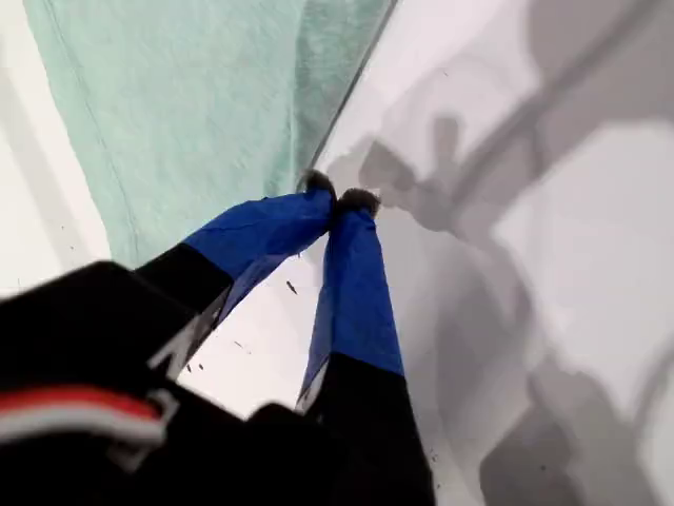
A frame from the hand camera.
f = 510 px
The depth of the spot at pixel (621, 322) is 14.5cm.
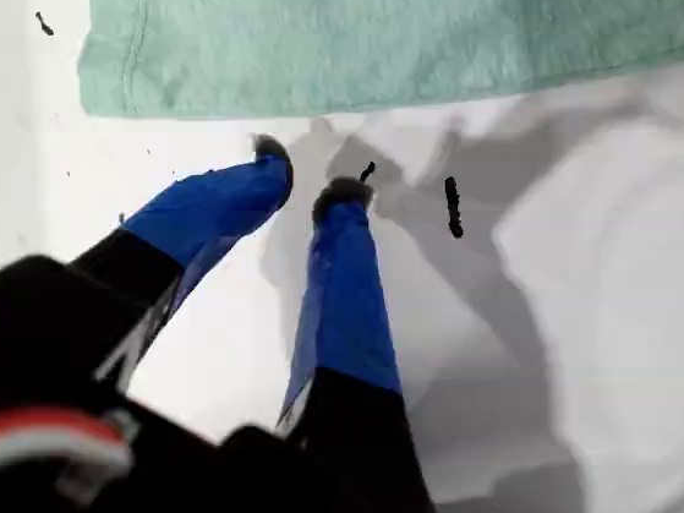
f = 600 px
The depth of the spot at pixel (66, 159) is 21.3cm.
